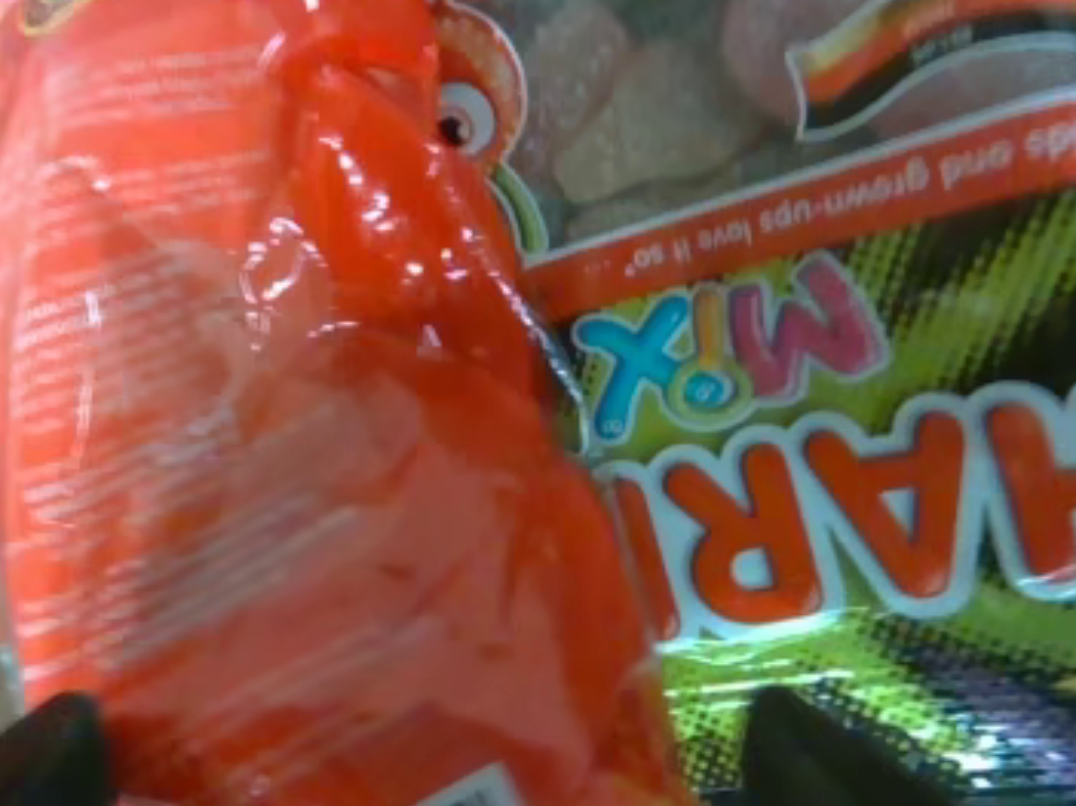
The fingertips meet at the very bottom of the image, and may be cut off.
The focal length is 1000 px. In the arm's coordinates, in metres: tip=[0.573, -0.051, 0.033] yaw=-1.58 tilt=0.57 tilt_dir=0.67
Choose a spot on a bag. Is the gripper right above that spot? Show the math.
Bag: pixel (289, 519)
Spot straight below the gripper: (405, 767)
Gap right in the picture ≈ -0.008 m
Gap up in the picture ≈ 0.024 m
Picture right, in the arm's axes = (cos(yaw), sin(yaw)) = (cos(-1.58), sin(-1.58)) = (-0.009, -1.000)
Picture up, in the arm's axes = (-sin(yaw), cos(yaw)) = (1.000, -0.009)
Move = gap right × picture right + gap up × picture up = -0.008 × (-0.009, -1.000) + 0.024 × (1.000, -0.009) = (0.024, 0.008) m
Target = tip + move = (0.573, -0.051) + (0.024, 0.008) = (0.597, -0.043) m
Length of the move = √(0.024² + 0.008²) = 0.025 m
Lined up (within 0.02 m)? 0.025 ≥ 0.02, so no
